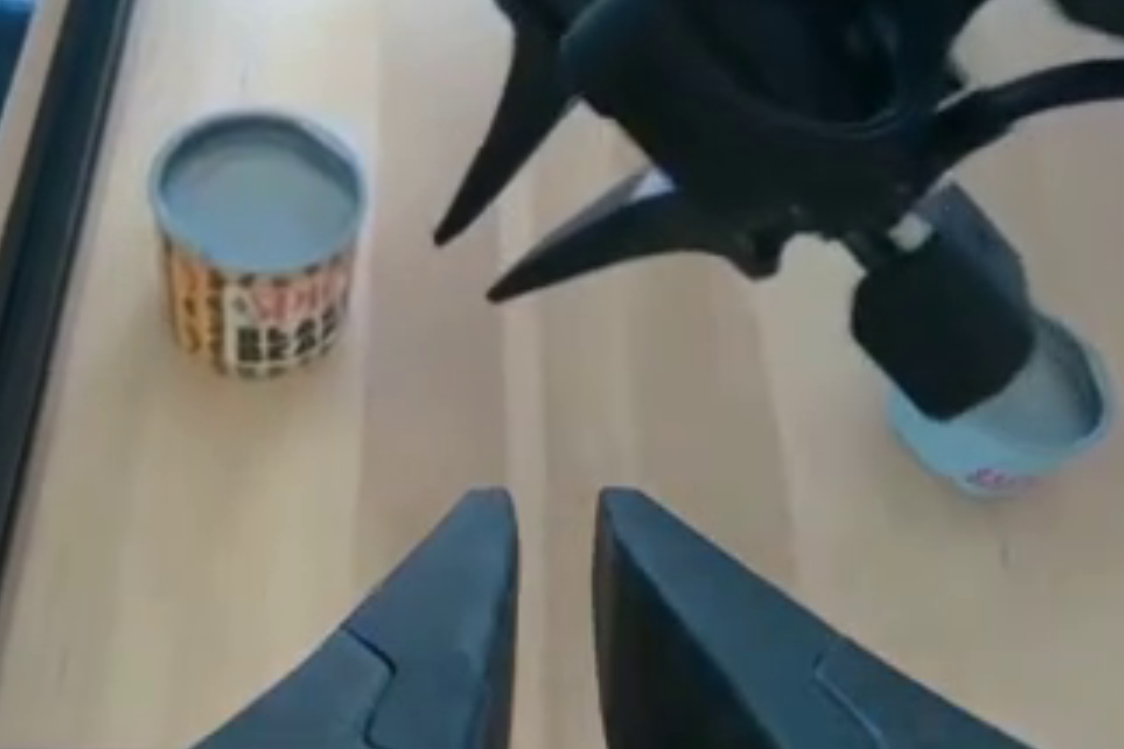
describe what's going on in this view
Two gripper jaws come in from the bottom edge over a pale surface, and a second, black gripper with pointed fingers reaches in from the top. There's a round container on each side, and the one on the right is partly covered by the black hardware.

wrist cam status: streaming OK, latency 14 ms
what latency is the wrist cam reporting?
14 ms

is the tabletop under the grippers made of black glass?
No, it looks like light wood.

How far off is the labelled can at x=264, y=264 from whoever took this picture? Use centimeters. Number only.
33.2

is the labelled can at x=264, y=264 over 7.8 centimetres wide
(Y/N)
N

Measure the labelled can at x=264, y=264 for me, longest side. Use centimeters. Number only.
8.4

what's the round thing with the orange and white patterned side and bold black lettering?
A printed cup or can

